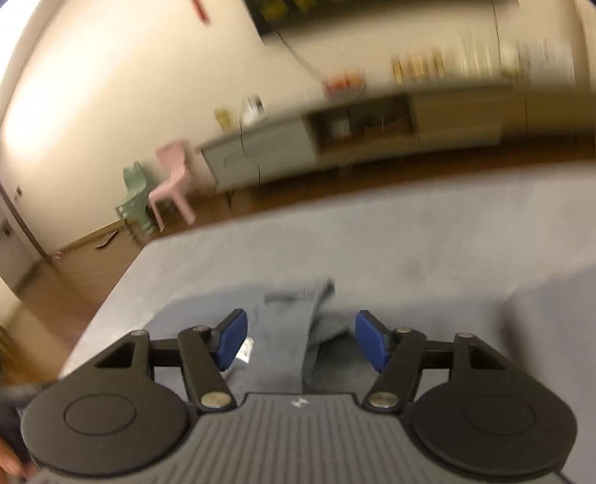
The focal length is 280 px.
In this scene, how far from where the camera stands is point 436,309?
0.693 ft

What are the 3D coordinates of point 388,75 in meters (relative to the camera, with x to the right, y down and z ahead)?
(0.492, -0.924, 1.323)

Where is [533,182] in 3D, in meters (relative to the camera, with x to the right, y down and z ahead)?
(0.306, -0.082, 0.270)

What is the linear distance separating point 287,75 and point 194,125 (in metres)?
0.785

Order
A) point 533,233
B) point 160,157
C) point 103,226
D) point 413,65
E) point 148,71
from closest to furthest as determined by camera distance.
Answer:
point 533,233, point 413,65, point 148,71, point 160,157, point 103,226

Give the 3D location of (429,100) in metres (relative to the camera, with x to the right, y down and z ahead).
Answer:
(0.566, -0.618, 1.031)

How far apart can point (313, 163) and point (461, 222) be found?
122.5 cm

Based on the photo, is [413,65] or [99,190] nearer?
[413,65]

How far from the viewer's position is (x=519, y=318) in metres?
0.167

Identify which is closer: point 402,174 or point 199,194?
point 402,174

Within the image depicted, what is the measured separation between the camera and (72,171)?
2.347 metres

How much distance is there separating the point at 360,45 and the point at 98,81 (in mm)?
2075

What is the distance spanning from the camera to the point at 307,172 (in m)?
1.761

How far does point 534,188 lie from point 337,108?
1.349 meters

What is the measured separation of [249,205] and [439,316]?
158.2 cm

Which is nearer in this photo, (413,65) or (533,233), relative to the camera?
(533,233)

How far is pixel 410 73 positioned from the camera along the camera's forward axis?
124.4cm

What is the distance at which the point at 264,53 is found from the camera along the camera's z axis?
1.413 m

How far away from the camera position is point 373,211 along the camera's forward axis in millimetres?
350

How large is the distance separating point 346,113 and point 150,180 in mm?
1707

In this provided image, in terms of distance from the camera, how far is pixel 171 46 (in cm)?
145.8

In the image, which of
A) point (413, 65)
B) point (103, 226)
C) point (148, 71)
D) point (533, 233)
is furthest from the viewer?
point (103, 226)

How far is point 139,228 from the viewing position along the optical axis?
224.3cm
